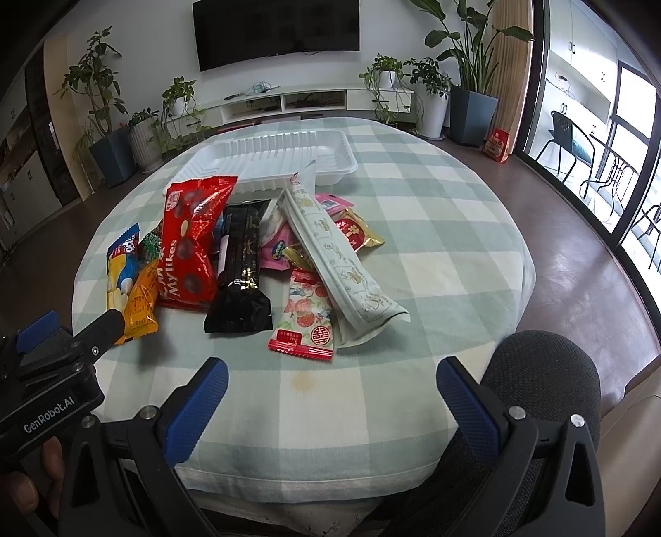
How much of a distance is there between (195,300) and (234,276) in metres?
0.04

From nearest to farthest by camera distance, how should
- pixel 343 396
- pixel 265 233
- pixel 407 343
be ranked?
pixel 343 396 → pixel 407 343 → pixel 265 233

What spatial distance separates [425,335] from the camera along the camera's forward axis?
0.18m

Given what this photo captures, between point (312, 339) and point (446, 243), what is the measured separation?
6.83 inches

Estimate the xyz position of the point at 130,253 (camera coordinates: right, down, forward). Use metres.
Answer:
(-0.213, -0.035, 0.204)

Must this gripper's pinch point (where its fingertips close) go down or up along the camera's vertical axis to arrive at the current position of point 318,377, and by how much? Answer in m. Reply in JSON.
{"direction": "down", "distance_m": 0.024}

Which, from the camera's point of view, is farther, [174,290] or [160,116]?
[160,116]

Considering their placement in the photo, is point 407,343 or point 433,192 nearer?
point 407,343

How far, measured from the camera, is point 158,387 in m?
0.15

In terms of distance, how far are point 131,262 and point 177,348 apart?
114 mm

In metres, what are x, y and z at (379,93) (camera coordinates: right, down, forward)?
(0.361, -1.469, 1.491)

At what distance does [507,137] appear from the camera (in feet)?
4.74

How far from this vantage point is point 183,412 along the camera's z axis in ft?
0.21

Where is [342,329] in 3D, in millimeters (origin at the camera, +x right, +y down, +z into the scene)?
(8, 29, 170)

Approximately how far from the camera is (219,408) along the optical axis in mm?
144

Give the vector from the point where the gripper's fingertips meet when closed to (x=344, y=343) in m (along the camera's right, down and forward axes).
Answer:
(0.008, 0.003, 0.044)

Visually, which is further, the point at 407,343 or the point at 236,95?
the point at 236,95

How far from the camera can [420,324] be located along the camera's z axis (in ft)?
0.60

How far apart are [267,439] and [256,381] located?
0.04 m

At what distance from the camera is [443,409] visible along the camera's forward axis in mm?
140

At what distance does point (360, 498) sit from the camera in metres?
0.12

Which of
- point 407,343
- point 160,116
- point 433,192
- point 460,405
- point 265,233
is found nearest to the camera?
point 460,405

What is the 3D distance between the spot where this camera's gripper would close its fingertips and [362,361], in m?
0.04

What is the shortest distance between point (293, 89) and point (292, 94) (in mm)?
109

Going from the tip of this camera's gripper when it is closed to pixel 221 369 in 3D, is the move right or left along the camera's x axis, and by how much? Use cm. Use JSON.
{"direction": "left", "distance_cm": 4.8}

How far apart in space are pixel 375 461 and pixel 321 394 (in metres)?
0.06

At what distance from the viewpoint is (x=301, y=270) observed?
20.9 centimetres
